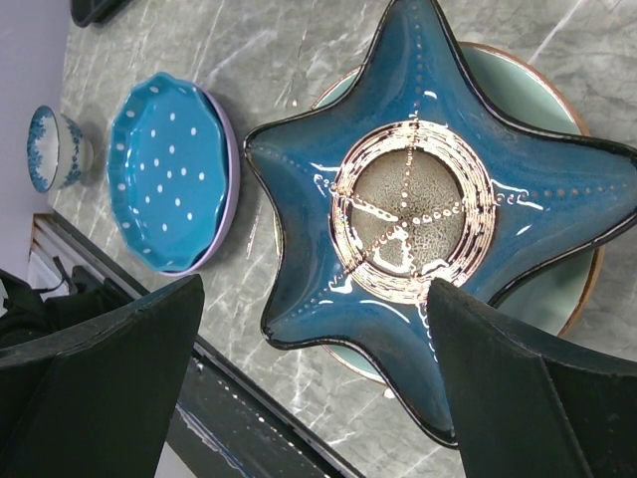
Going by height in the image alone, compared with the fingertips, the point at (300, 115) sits higher.
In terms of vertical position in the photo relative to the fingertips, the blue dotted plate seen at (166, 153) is further up.
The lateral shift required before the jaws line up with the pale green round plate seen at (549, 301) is 110 mm to the right.
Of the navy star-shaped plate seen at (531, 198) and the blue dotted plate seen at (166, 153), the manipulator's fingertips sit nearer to the navy star-shaped plate.
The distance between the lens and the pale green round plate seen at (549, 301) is 181 mm.
